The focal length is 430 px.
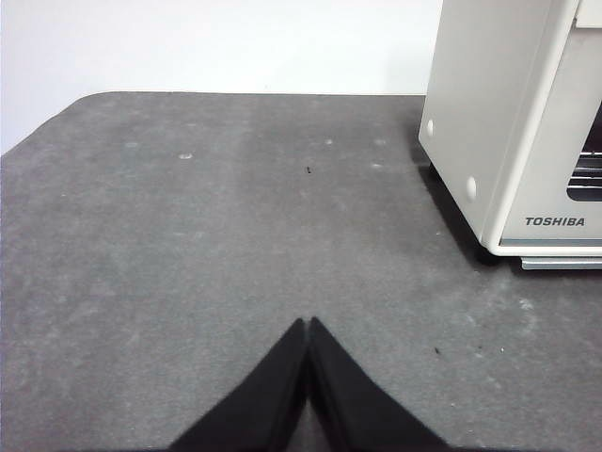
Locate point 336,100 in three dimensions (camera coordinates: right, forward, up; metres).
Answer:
(0.045, 0.682, 0.202)

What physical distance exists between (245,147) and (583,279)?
37.1 centimetres

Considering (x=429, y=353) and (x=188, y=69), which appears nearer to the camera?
(x=429, y=353)

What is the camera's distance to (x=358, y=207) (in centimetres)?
40.7

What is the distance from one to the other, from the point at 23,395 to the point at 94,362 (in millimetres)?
38

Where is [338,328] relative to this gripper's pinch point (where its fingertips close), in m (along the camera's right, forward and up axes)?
(0.019, 0.156, -0.037)

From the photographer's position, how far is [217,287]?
1.011 ft

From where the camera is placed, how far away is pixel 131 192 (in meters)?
0.42

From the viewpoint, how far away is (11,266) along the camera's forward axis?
323 mm

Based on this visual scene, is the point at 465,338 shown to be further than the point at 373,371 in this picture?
Yes

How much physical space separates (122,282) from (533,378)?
0.908 feet

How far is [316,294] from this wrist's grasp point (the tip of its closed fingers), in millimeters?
183

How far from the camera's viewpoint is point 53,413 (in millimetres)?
224

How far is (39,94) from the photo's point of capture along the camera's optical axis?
26.79 inches

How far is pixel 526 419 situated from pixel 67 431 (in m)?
0.24

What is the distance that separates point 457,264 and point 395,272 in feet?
0.17

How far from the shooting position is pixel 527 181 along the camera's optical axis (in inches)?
10.77

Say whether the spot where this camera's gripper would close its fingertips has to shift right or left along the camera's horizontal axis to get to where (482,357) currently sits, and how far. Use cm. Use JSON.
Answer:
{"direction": "right", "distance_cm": 10.5}

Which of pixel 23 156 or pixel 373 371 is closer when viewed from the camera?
pixel 373 371

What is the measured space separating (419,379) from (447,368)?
0.02m

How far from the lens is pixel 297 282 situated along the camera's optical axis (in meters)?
0.31

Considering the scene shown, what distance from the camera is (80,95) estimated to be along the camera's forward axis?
684 mm

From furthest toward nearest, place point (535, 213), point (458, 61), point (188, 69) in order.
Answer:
1. point (188, 69)
2. point (458, 61)
3. point (535, 213)

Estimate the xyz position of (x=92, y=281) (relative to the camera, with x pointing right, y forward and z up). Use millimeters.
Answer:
(-156, 311, -40)

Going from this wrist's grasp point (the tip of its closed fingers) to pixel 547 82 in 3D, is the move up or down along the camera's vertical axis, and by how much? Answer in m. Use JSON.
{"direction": "up", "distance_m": 0.109}

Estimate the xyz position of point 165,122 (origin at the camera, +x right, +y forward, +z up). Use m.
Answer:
(-0.194, 0.583, 0.141)

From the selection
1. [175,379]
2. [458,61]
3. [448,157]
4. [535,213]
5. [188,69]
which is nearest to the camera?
[175,379]
